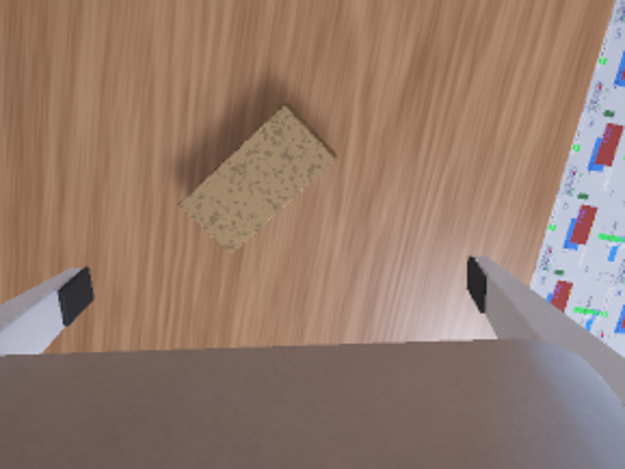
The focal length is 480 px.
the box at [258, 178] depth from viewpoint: 32.7 cm
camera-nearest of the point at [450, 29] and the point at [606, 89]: the point at [450, 29]
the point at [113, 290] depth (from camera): 38.8 cm
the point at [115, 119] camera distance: 34.0 cm
